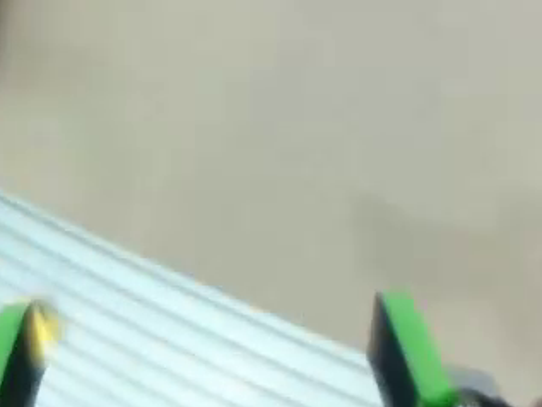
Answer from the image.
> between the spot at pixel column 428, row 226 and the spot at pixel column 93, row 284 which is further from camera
the spot at pixel column 93, row 284
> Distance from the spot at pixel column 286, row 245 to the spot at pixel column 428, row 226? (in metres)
0.088 meters
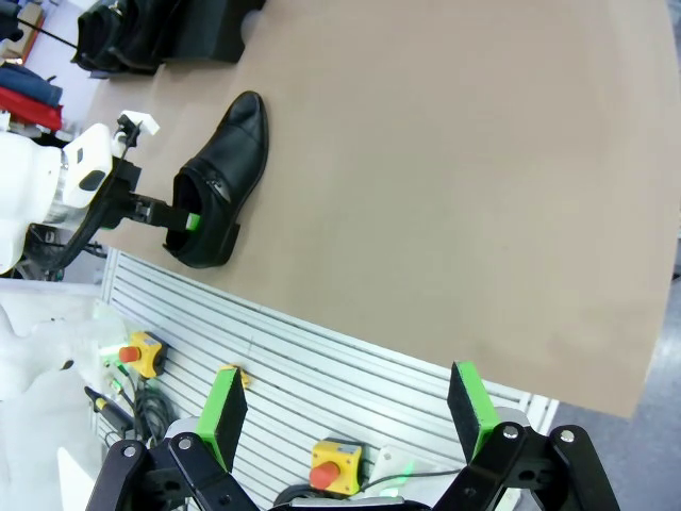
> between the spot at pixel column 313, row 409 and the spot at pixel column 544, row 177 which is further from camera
the spot at pixel column 313, row 409
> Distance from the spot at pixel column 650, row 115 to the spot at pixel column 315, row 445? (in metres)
0.686 meters
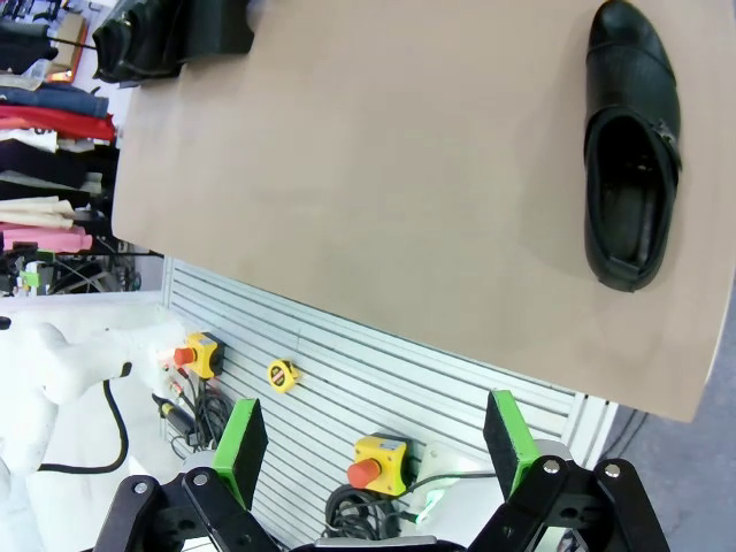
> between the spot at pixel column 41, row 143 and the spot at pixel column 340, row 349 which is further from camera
the spot at pixel column 41, row 143
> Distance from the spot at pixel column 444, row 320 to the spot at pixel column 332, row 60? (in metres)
0.368 meters
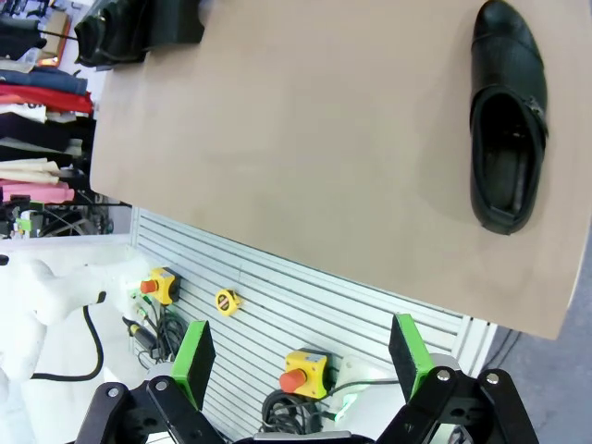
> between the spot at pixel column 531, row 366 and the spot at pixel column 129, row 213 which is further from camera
the spot at pixel column 129, row 213
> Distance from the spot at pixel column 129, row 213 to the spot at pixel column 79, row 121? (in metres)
1.080 meters
